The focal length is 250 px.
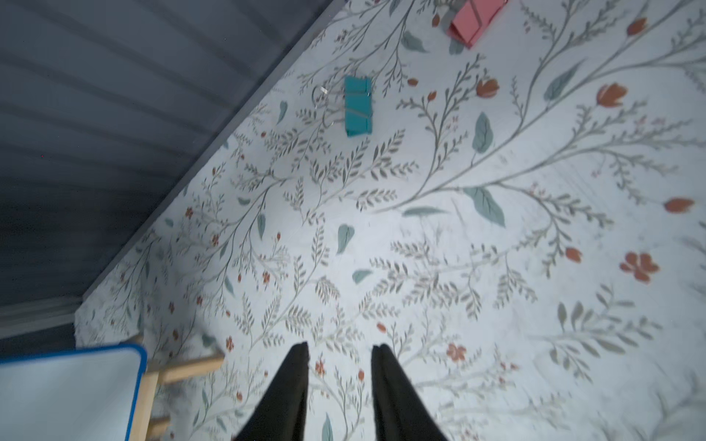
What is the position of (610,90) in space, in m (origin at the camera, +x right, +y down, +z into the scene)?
(0.179, -0.078, 0.165)

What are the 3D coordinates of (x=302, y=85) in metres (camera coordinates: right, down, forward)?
(-0.046, -0.142, 0.289)

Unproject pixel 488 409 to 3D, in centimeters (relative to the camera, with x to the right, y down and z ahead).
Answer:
(11.1, 13.8, 18.9)

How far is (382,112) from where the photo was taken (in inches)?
9.50

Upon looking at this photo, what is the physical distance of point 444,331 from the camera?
20.6 cm

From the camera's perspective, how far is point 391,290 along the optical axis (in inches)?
9.00

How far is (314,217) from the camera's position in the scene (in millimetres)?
273

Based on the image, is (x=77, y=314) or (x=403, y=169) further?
(x=77, y=314)

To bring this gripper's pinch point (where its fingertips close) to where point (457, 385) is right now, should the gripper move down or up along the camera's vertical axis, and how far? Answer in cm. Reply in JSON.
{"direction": "down", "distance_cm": 7.7}

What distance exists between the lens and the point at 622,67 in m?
0.163

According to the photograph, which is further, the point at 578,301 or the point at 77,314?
the point at 77,314

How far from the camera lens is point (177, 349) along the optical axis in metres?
0.382

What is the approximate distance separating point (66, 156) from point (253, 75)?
0.256 m

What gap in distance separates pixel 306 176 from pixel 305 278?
0.350 ft

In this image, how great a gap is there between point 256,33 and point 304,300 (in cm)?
29.6

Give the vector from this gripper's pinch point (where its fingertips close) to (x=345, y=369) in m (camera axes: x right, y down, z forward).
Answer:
(0.003, 0.092, 0.151)

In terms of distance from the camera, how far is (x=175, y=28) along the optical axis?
0.836 ft

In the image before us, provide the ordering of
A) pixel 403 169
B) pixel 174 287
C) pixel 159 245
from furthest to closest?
pixel 159 245, pixel 174 287, pixel 403 169

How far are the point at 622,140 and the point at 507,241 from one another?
9.0cm

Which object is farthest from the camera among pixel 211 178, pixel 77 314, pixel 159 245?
pixel 77 314

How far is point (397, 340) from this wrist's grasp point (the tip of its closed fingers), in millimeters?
148

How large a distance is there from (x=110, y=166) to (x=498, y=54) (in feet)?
1.598

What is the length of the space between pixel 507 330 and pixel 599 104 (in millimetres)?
159

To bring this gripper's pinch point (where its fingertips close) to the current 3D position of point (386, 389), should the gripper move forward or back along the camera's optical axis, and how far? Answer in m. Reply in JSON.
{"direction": "back", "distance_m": 0.025}

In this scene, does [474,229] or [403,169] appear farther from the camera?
[403,169]

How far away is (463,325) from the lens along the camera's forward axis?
20.0cm

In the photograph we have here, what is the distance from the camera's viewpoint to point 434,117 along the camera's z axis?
21.8 centimetres
